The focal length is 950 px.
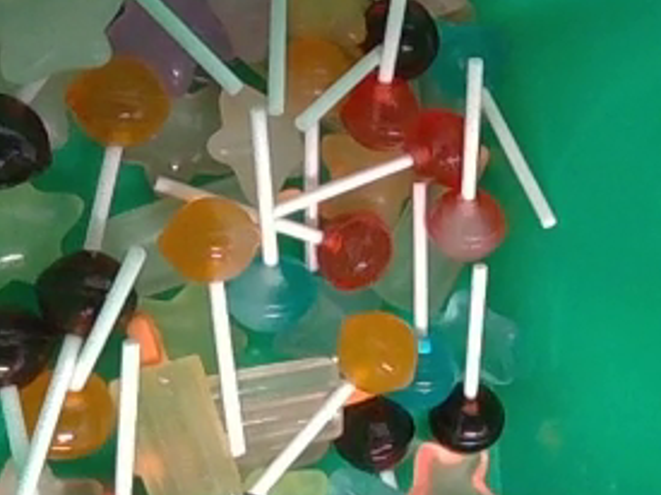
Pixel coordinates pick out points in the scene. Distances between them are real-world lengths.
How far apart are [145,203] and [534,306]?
2.81 inches

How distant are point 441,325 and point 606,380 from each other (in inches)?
1.37

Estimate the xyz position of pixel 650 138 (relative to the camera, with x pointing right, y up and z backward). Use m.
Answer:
(0.049, 0.017, -0.139)

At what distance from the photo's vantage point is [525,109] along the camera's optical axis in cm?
17.2

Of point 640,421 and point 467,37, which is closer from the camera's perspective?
point 640,421

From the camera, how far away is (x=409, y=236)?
7.06 inches

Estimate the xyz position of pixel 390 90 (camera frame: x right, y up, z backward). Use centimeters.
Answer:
(1.1, 2.8, -16.6)

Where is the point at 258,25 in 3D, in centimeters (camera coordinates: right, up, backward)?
(-1.1, 3.6, -15.5)

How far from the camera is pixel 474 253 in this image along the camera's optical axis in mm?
174

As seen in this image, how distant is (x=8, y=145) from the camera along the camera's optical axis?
14.4 centimetres

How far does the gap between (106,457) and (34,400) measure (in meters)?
0.016

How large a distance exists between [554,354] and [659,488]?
33 millimetres

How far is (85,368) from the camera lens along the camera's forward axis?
5.91 inches

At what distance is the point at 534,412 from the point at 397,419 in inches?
1.08

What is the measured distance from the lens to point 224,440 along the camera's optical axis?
0.525ft

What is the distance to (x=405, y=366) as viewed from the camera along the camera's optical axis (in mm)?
165

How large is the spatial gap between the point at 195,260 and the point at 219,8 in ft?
0.132

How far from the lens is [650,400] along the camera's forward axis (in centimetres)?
14.6

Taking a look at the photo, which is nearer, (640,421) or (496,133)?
(640,421)

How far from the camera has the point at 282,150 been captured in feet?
0.539
